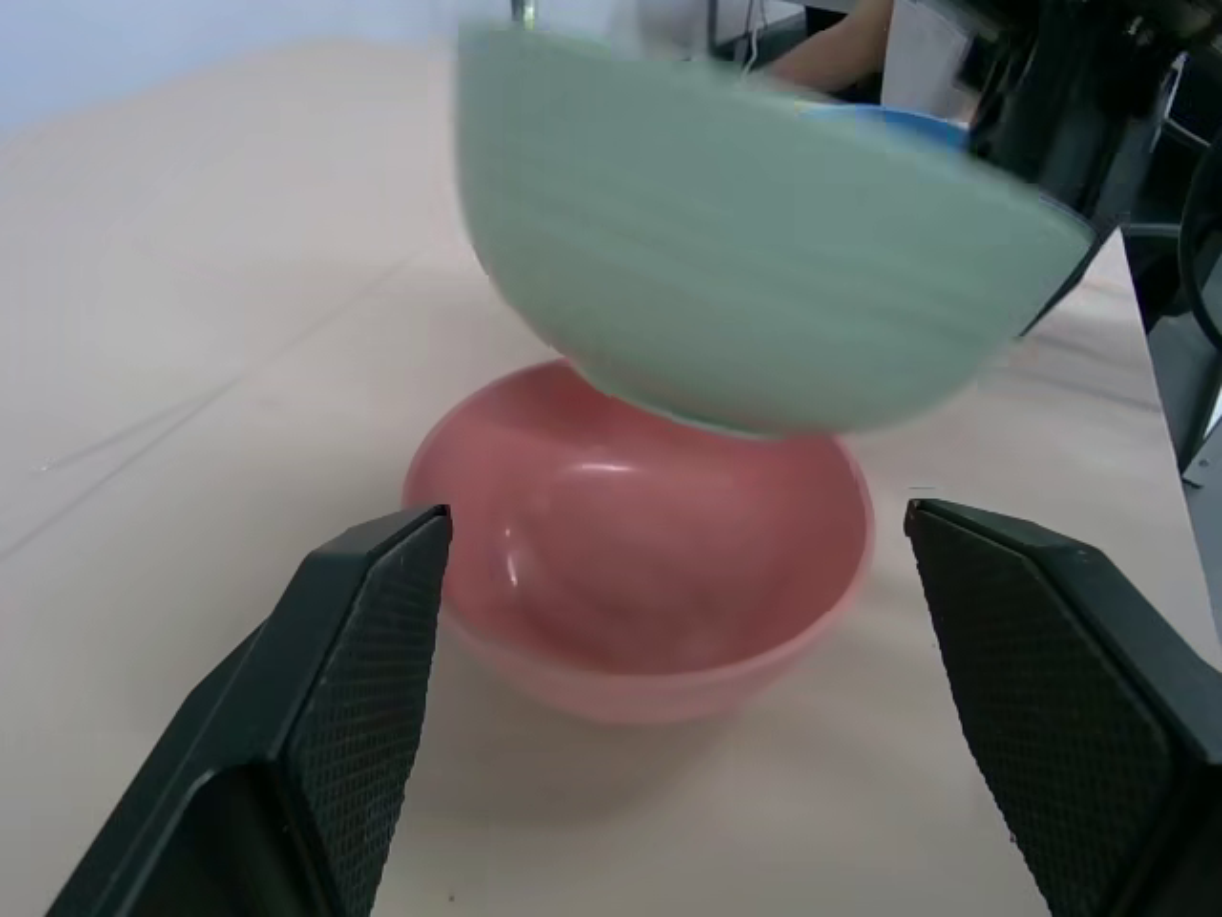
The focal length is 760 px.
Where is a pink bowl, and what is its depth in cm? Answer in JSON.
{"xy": [640, 564], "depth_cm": 24.6}
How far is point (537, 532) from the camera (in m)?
0.251
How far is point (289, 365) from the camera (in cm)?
34.7
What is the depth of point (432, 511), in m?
0.099
